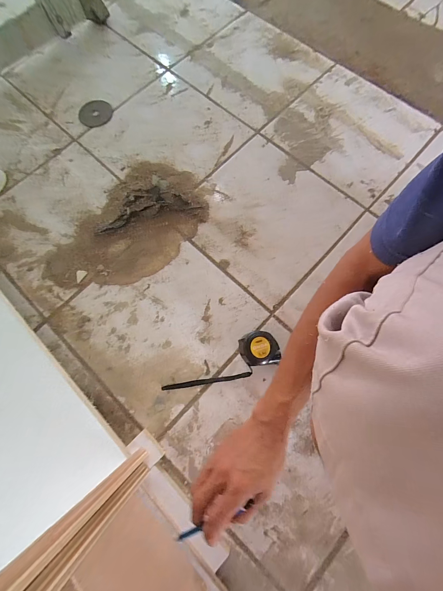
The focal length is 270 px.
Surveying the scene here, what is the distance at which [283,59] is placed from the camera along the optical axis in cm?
67.5

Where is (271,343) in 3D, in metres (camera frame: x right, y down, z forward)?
(0.085, 0.082, 0.456)

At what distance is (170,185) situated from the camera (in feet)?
1.904

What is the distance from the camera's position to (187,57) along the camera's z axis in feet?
2.262

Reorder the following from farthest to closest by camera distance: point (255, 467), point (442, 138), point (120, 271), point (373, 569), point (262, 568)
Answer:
1. point (442, 138)
2. point (120, 271)
3. point (262, 568)
4. point (255, 467)
5. point (373, 569)

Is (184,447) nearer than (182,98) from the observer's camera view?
Yes

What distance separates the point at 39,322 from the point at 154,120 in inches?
20.65

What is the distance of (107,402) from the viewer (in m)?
0.459

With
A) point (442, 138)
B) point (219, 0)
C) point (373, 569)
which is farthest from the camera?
point (219, 0)

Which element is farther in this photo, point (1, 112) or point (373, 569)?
point (1, 112)

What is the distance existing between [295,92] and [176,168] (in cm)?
34.8

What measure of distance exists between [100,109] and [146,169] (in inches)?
8.19

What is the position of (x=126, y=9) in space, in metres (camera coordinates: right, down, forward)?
(-0.263, -0.790, 0.737)

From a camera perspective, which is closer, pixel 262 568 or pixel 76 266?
pixel 262 568

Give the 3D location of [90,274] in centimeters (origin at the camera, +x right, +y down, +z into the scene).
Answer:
(-25.8, -4.1, 52.4)

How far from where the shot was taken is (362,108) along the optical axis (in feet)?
2.027

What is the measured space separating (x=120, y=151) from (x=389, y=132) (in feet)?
1.999

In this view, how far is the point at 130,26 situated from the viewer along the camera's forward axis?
71.7 cm

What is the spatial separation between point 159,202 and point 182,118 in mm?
238

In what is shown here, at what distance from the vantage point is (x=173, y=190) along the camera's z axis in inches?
22.53

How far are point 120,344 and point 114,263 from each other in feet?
0.535

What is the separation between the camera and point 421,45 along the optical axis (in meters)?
0.681

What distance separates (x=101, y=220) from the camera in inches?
22.00
